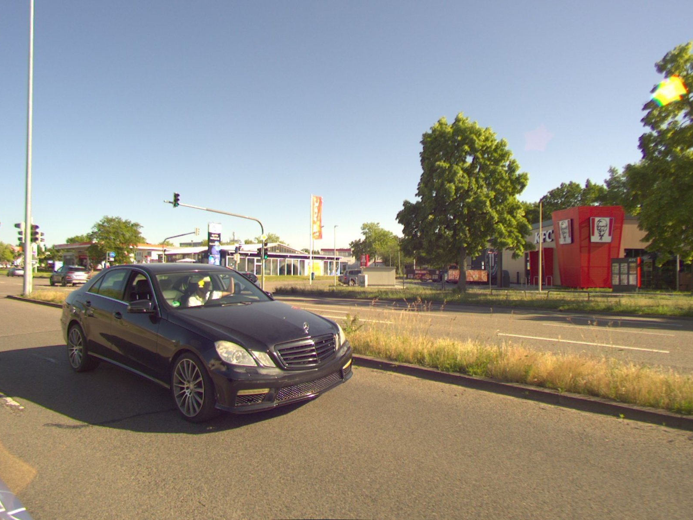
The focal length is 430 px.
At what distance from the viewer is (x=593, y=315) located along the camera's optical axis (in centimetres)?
1769

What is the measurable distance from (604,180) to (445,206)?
48.3 meters

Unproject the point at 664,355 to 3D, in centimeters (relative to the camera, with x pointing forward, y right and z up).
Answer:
(775, 546, -160)

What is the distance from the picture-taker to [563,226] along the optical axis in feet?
112

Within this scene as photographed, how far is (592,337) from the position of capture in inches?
400

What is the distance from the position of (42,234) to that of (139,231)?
46.0m

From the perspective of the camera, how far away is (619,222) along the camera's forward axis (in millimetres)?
32621

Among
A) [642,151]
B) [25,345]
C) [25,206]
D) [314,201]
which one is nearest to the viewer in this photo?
[25,345]

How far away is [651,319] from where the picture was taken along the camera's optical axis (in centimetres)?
1638

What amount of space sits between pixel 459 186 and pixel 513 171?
12.0 feet

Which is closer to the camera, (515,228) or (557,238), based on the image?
(515,228)

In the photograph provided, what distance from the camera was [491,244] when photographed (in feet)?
81.4

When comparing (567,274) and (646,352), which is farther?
(567,274)

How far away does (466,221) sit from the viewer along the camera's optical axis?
2631cm

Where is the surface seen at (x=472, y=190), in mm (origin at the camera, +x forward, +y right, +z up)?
(25960, 7403, 3962)

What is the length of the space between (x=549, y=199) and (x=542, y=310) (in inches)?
2733

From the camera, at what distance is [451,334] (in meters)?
9.82

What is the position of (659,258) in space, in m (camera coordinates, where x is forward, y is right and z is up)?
(20.93, 14.53, 0.05)

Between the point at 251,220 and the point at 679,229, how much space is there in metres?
25.1

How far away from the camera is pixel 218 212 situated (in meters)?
28.8

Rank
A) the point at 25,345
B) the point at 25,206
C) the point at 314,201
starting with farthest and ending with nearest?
the point at 314,201, the point at 25,206, the point at 25,345

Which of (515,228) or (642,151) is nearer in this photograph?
(642,151)

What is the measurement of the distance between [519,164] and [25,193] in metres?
25.7
